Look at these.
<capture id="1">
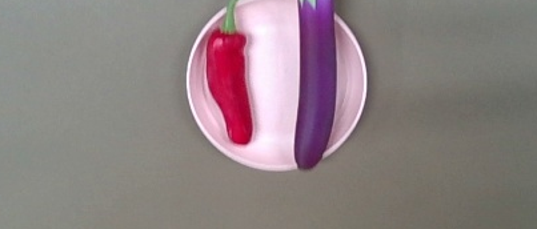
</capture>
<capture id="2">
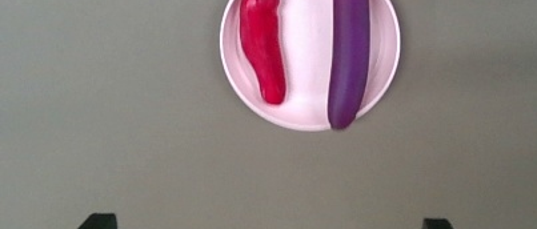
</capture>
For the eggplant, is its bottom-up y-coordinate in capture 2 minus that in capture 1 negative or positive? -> Positive.
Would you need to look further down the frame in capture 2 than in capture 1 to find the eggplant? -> No.
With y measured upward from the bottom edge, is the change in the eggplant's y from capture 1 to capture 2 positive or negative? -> Positive.
